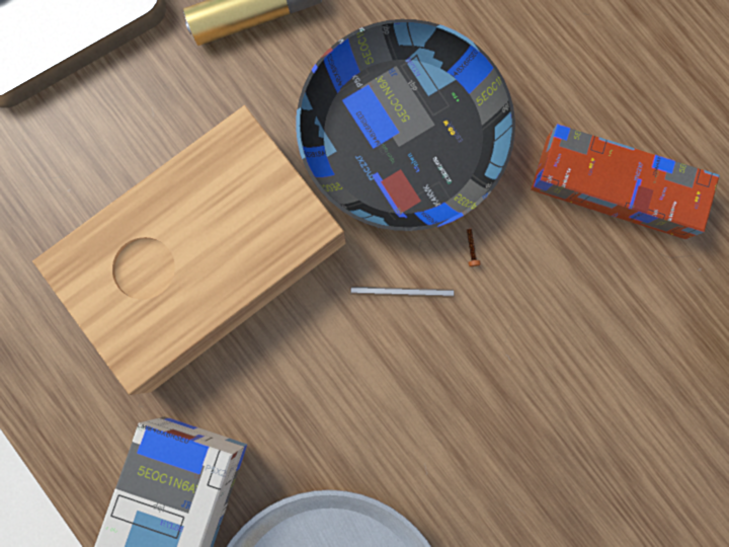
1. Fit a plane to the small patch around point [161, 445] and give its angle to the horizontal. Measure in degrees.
0 deg
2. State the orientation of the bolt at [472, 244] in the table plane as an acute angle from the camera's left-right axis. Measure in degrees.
82 deg
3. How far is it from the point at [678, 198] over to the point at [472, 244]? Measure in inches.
3.8in
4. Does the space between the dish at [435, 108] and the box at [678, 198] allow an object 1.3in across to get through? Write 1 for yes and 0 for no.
0
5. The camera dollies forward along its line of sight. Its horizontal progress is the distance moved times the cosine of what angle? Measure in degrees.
83 deg
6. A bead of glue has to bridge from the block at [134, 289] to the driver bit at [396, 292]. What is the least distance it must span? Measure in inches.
0.7in
